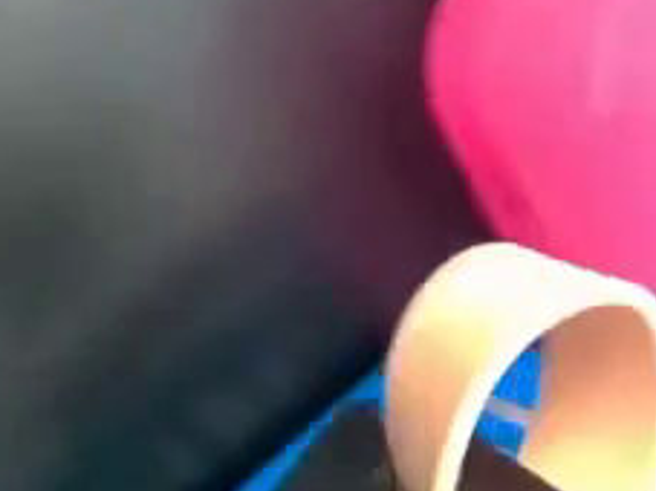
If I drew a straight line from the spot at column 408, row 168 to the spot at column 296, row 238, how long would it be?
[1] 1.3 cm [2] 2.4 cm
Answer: 2
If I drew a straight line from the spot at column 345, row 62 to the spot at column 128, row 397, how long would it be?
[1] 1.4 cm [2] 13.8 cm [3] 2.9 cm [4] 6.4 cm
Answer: 4
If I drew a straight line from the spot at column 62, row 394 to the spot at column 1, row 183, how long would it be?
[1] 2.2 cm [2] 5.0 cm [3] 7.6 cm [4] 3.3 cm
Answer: 4
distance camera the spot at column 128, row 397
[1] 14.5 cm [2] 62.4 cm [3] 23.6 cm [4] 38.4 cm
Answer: 1
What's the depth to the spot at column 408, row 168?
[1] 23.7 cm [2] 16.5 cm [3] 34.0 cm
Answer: 2
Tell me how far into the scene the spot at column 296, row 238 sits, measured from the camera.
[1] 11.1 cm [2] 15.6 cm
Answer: 2
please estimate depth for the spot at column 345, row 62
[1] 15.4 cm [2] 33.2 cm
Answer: 1
